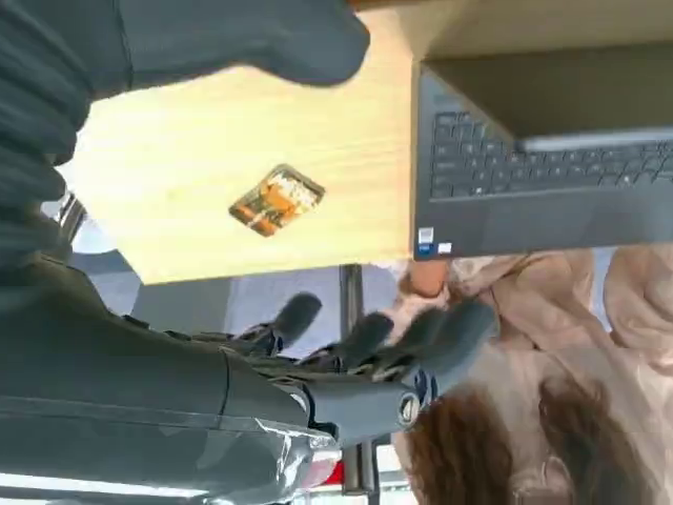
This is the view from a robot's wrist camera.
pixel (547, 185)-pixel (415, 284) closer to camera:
pixel (547, 185)
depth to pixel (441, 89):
36.5 cm
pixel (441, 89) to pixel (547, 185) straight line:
17.1 cm
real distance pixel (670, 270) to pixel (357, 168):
47.2 cm
